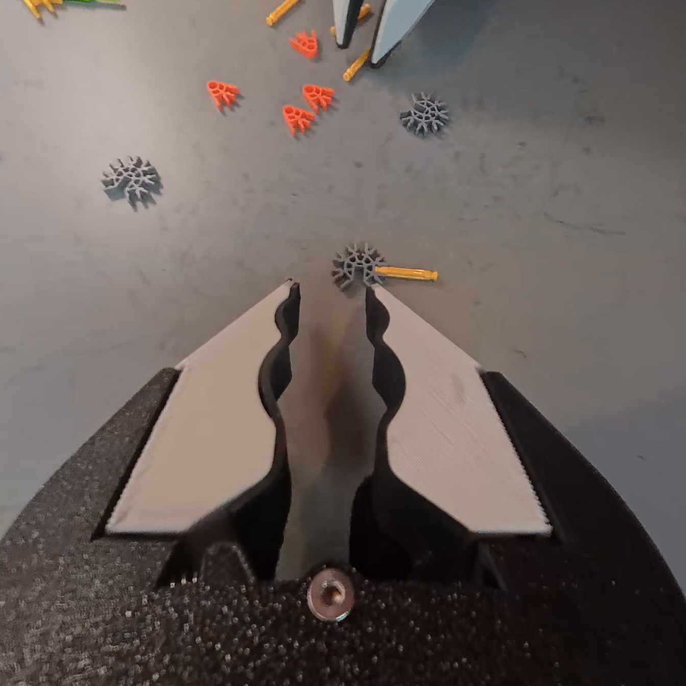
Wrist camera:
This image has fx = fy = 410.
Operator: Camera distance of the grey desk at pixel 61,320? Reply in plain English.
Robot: About 159mm.
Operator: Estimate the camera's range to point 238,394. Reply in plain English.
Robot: 89mm from the camera.
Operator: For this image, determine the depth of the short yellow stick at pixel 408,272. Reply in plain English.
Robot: Looks like 167mm.
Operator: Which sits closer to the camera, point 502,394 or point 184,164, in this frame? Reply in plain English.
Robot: Should be point 502,394.
